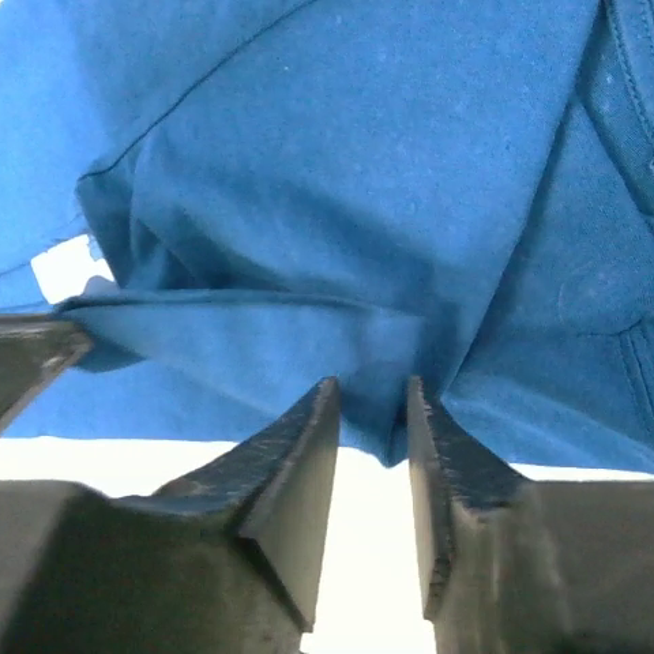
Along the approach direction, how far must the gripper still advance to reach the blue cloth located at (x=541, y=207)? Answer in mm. Moving straight along its axis, the tool tip reaches the level of the blue cloth located at (x=541, y=207) after 39 mm.
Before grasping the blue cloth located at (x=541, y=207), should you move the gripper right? Yes
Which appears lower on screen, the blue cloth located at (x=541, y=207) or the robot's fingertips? The robot's fingertips are lower in the photo.
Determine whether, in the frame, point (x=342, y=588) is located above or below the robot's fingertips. Point (x=342, y=588) appears below the robot's fingertips in the frame.
